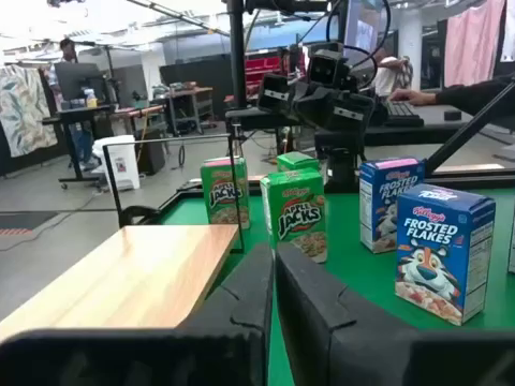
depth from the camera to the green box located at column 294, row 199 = 43.6 cm
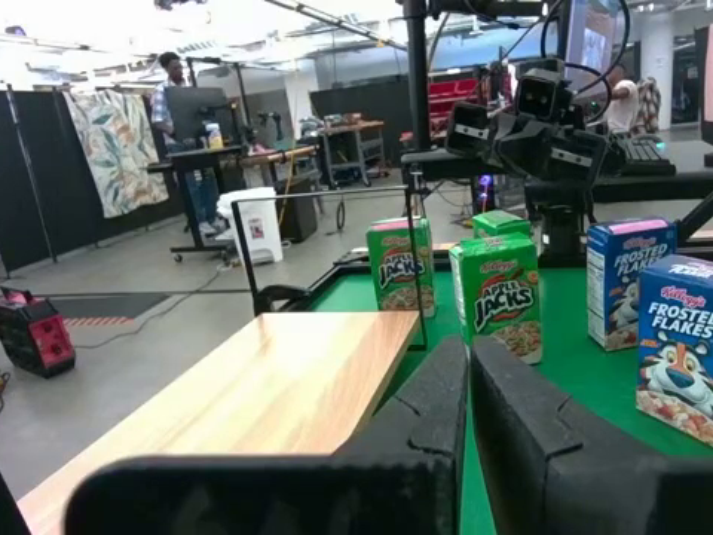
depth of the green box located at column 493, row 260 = 43.3 cm
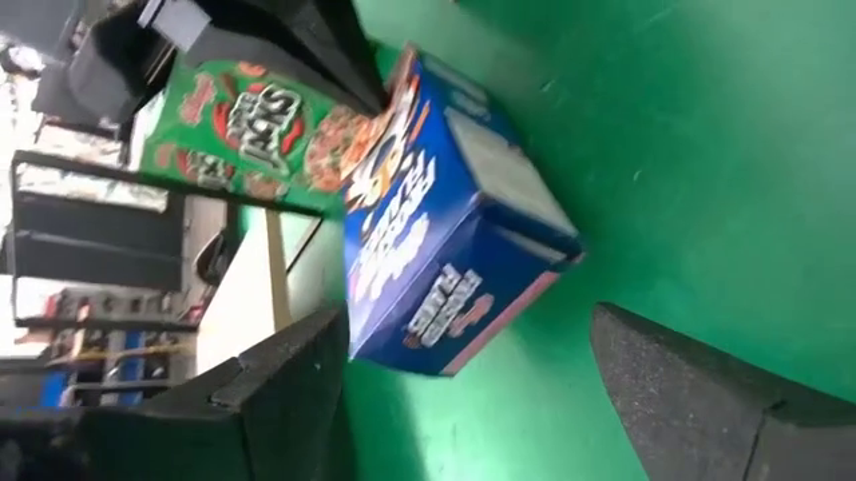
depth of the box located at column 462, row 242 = 11.7 cm
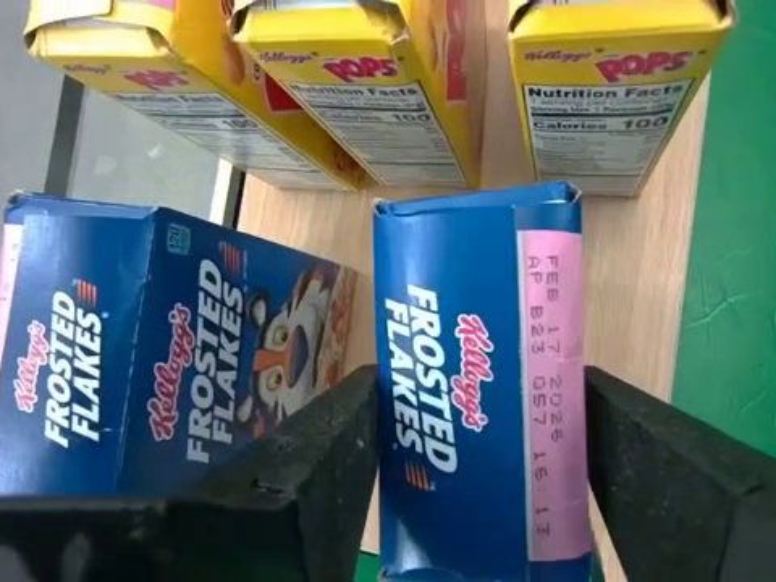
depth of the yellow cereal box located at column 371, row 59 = 11.4 cm
